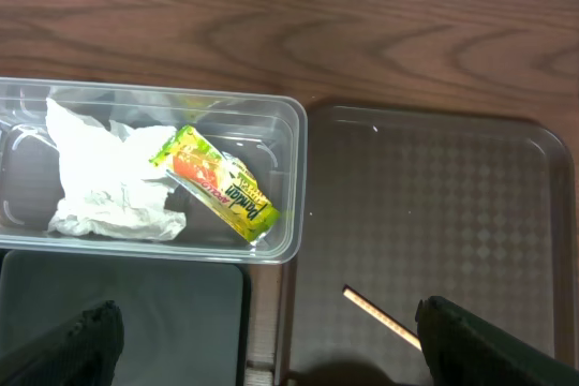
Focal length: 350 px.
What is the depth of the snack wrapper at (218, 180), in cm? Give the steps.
Actual size ≈ 13.2 cm
Opposite edges: (169, 140), (272, 224)
Apparent size = √((272 - 169)² + (224 - 140)²) = 133 px
Distance = focal length × actual size / apparent size = 350 × 13.2 / 133 = 34.7 cm
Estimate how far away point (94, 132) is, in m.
0.325
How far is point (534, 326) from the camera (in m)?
0.358
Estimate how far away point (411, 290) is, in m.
0.361
